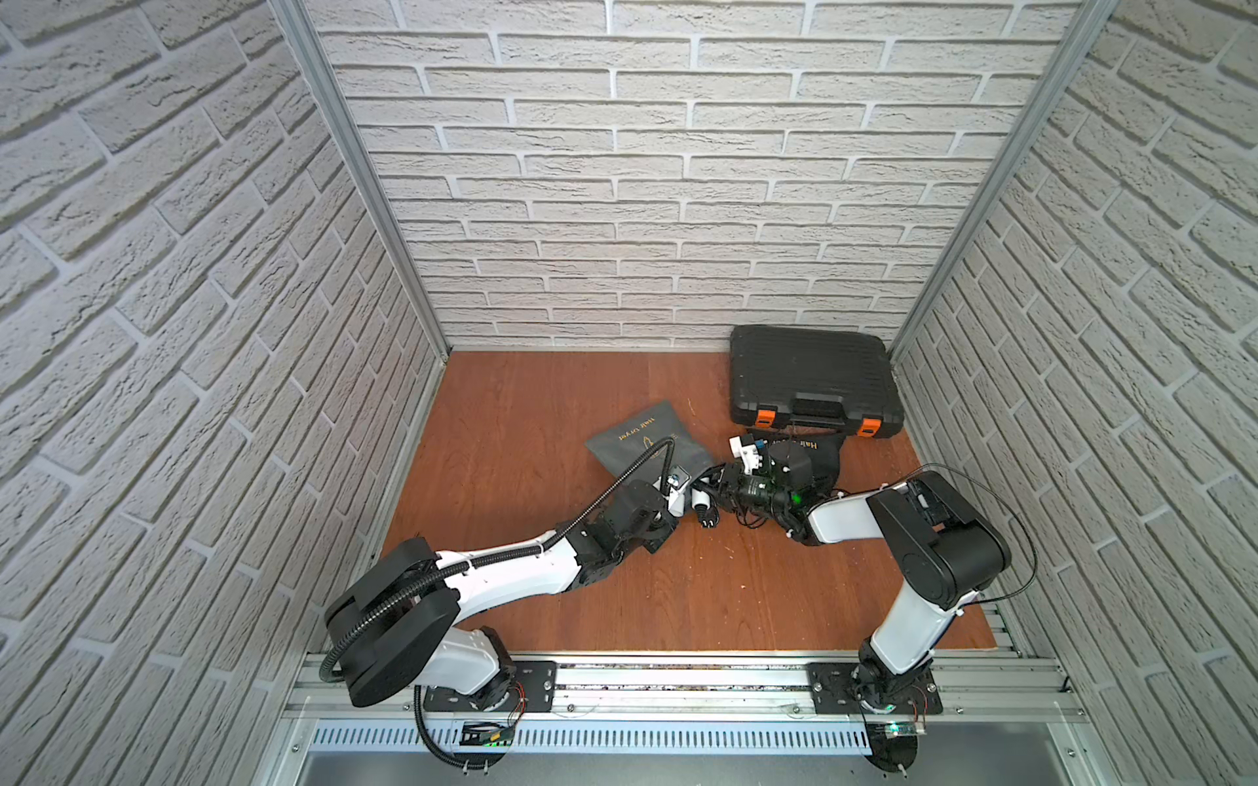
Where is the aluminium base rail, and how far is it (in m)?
(657, 708), 0.748 m
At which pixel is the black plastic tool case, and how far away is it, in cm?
(854, 383), 106.9 cm
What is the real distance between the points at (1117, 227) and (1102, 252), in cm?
3.6
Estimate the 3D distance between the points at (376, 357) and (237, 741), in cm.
63.6
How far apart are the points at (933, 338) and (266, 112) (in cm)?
132.8
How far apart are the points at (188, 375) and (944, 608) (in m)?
0.90
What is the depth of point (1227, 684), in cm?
55.2
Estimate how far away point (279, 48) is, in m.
0.71
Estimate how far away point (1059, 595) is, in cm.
77.4
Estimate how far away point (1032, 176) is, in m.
0.84
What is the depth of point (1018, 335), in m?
0.86
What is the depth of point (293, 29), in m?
0.71
